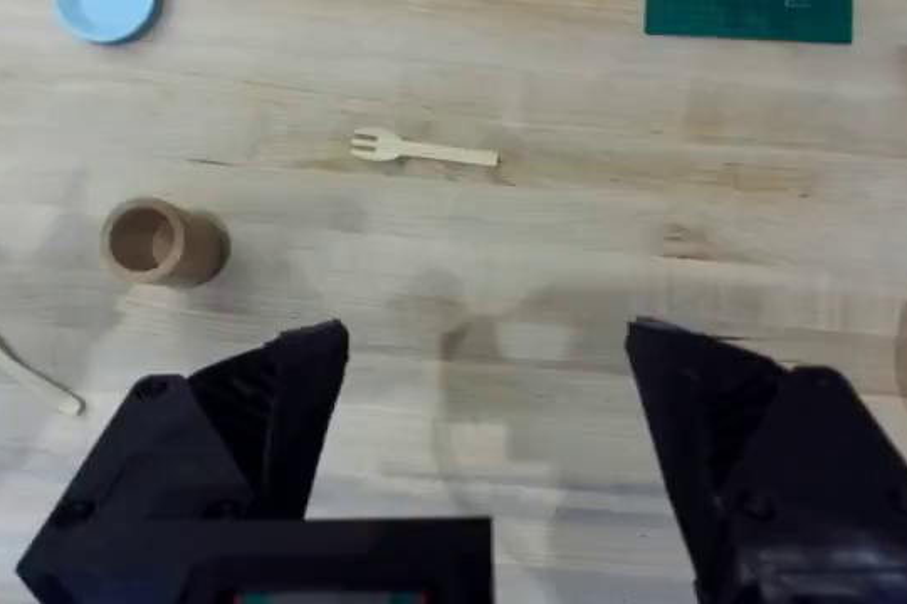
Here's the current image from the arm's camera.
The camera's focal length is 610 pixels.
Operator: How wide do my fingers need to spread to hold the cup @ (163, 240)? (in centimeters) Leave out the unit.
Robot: 5.5
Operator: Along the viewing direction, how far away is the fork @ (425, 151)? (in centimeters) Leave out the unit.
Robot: 47.1
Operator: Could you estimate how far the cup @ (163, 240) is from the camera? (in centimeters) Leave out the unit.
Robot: 44.3
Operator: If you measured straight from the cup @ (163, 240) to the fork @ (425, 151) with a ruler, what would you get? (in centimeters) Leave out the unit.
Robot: 20.1
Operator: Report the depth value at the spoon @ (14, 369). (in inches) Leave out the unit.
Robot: 18.2
